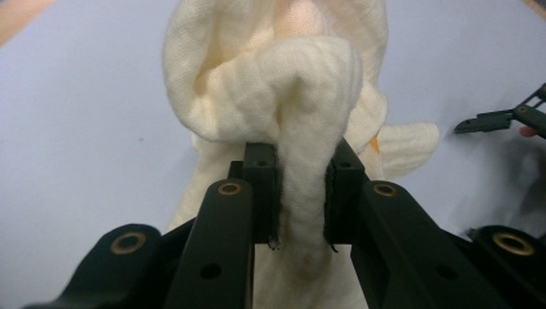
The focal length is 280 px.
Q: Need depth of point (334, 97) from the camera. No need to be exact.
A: 8 cm
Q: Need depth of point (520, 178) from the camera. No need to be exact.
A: 27 cm
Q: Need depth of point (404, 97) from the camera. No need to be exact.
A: 26 cm
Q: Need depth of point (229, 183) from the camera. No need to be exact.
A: 8 cm
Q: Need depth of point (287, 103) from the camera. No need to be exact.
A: 9 cm
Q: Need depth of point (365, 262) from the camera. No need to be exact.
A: 8 cm
